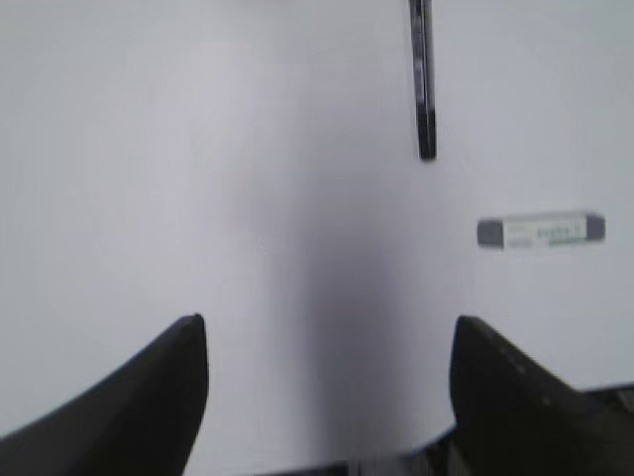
[request] Could a small leftward step, from the camera's view, help line the gripper up with the eraser? Format: JSON
[reply] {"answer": "no"}
[request] Does hugging the left side of the frame give more or less clearance from the eraser than hugging the right side? Format: JSON
[reply] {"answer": "more"}
